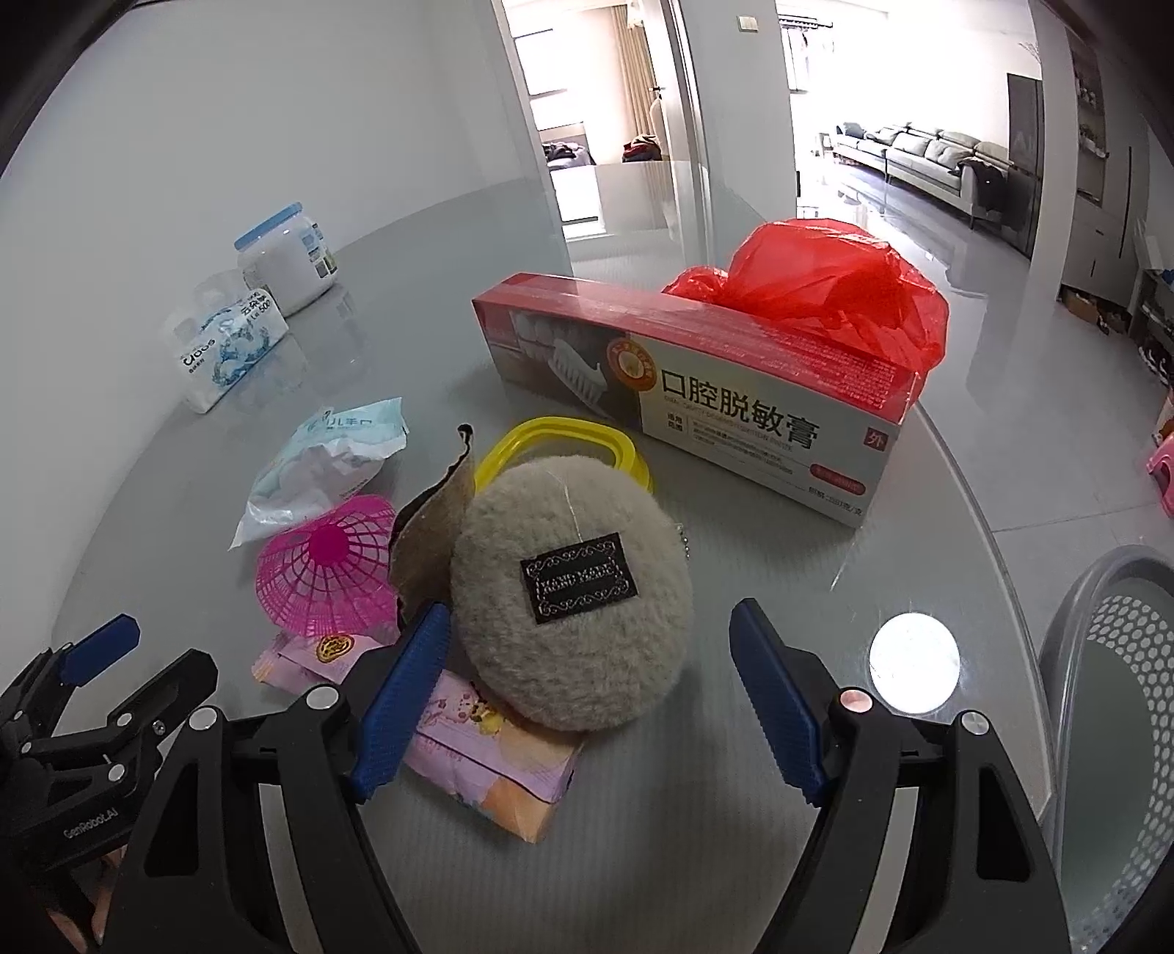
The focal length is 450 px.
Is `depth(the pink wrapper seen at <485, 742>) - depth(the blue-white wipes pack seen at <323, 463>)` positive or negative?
negative

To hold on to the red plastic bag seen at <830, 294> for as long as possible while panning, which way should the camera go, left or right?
right

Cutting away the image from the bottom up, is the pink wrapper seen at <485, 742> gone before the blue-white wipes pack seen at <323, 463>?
yes

